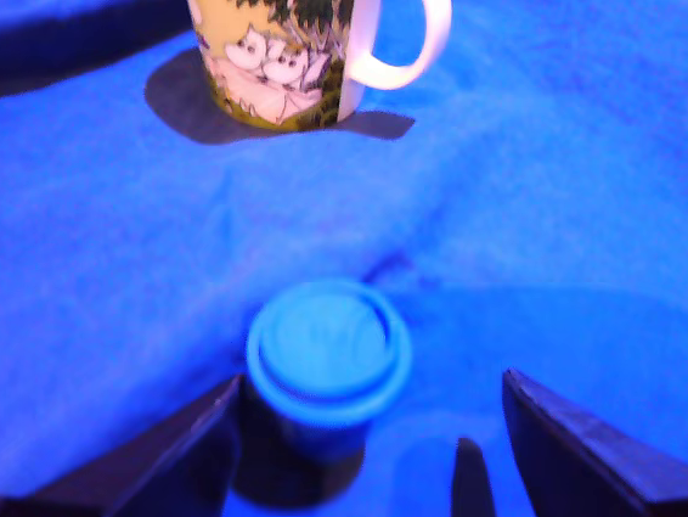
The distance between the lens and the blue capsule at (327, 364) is 11 centimeters.
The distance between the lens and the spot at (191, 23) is 27 centimeters.
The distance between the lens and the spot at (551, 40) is 27 centimeters.
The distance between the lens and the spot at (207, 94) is 24 centimeters.
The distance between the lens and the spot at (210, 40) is 21 centimeters.
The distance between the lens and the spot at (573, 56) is 27 centimeters.
